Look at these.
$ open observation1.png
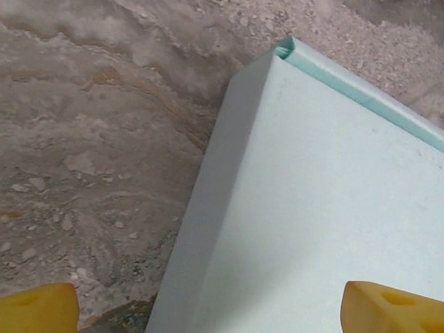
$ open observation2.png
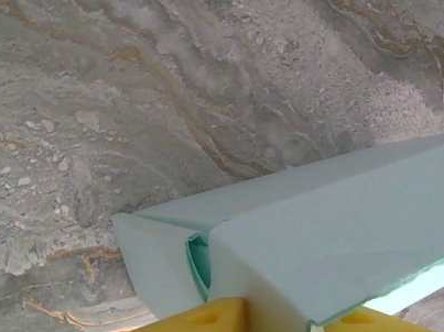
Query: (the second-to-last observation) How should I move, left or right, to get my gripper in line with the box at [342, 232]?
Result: right
